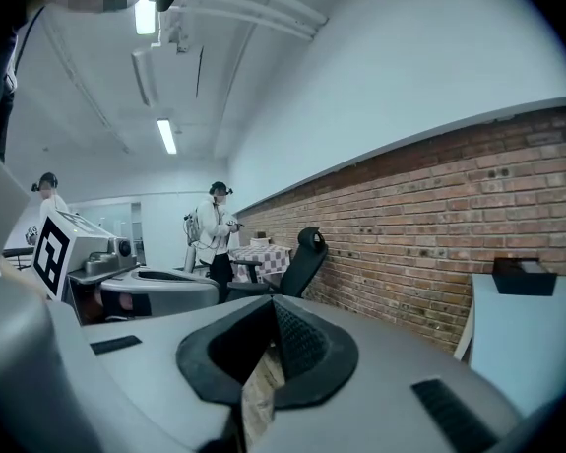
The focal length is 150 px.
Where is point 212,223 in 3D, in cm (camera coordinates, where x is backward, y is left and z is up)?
(-153.1, 78.5, 3.5)

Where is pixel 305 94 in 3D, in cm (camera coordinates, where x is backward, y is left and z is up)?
(-102.8, -21.8, 116.5)

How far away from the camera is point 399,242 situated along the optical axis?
746 millimetres

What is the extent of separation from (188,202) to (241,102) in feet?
8.68

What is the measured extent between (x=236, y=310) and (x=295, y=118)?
154.6 centimetres

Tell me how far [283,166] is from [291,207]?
0.45 meters

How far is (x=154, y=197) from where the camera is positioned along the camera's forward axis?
9.429ft

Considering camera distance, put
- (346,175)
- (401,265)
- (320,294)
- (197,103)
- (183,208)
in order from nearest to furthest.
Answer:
(401,265)
(346,175)
(320,294)
(197,103)
(183,208)

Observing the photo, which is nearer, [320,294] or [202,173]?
[320,294]

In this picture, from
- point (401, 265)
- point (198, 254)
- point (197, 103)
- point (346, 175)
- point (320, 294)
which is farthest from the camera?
point (197, 103)

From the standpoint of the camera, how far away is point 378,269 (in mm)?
866

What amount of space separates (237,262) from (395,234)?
4.076 feet

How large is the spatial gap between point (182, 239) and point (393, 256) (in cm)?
401.5

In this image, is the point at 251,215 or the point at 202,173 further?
the point at 202,173

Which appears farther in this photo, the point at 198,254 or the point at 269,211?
the point at 269,211

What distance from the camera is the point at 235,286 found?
76.0cm

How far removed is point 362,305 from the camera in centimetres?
96.3

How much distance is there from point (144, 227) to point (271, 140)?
361.1 cm

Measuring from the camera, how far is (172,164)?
3063 millimetres

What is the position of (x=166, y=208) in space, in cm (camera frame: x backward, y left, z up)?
(-304.3, 287.8, 43.4)

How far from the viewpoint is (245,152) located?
245.5 cm

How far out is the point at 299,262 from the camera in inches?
46.81

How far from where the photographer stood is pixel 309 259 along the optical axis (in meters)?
1.05
